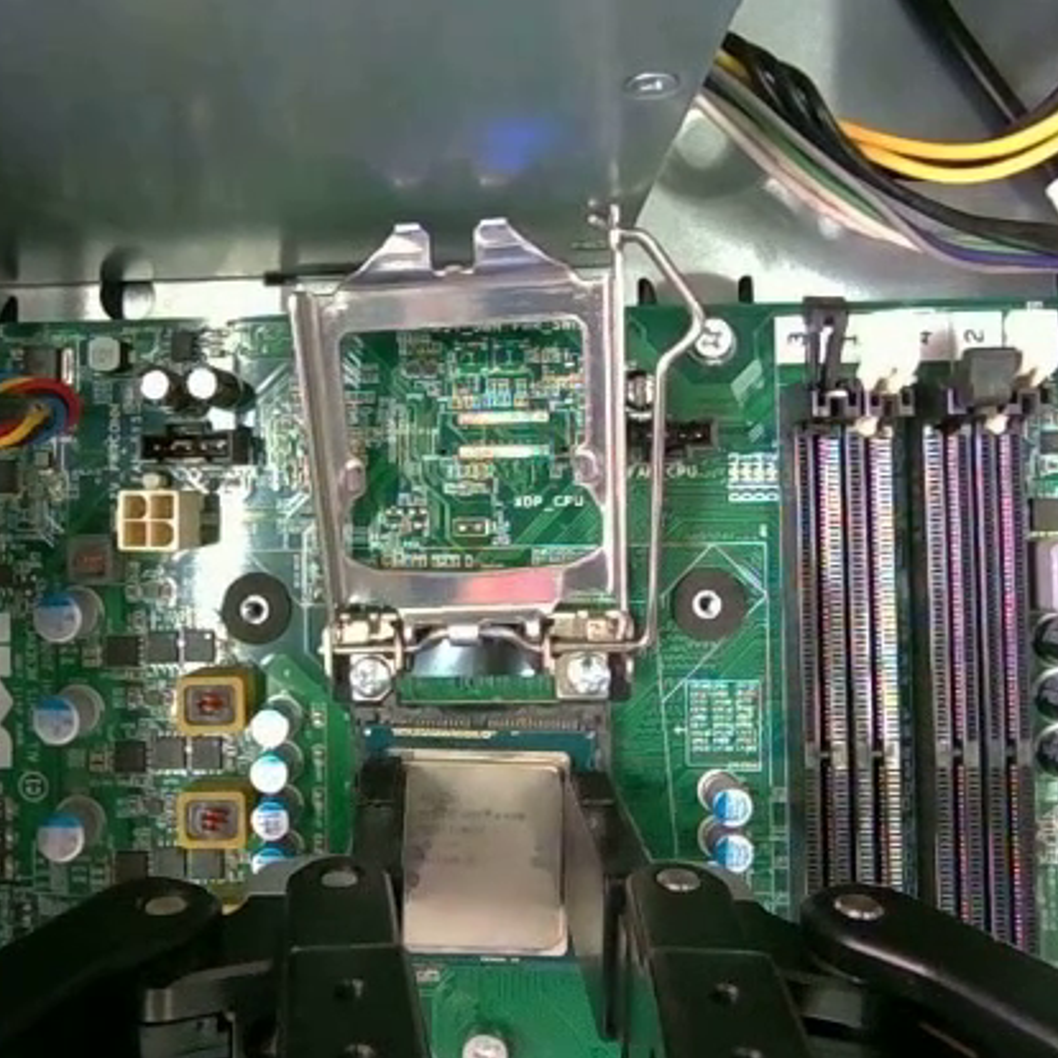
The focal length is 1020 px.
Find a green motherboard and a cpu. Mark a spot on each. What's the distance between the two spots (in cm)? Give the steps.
Green motherboard: at (21, 698), depth ≈ 17.3 cm
Cpu: at (497, 844), depth ≈ 16.2 cm
Difference across the image ≈ 8.4 cm
Depth difference = 17.3 - 16.2 = 1.1 cm
Total distance = √(difference across the image² + depth difference²) = √(8.4² + 1.1²) = 8.5 cm
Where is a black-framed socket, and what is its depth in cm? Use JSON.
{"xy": [479, 729], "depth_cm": 16.5}
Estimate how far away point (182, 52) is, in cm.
9.3
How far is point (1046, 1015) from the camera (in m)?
0.08
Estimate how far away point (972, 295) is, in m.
0.17
